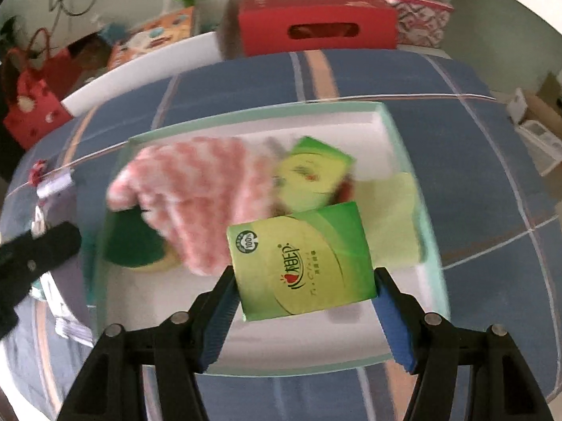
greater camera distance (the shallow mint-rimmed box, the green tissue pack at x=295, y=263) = The shallow mint-rimmed box
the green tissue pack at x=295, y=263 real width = 6 centimeters
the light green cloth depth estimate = 20 centimeters
